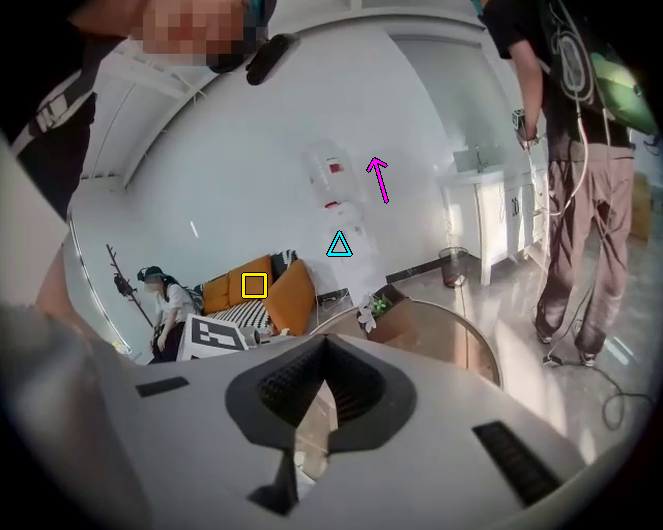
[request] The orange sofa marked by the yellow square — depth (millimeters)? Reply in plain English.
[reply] Somewhere near 1146 mm.
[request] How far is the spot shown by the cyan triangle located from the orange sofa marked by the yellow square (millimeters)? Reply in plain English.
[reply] Around 736 mm, point to point.
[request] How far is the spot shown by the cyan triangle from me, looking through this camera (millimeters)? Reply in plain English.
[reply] The camera is 977 mm from the spot shown by the cyan triangle.
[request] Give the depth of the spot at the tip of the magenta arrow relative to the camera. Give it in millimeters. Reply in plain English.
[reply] It's about 998 mm away.
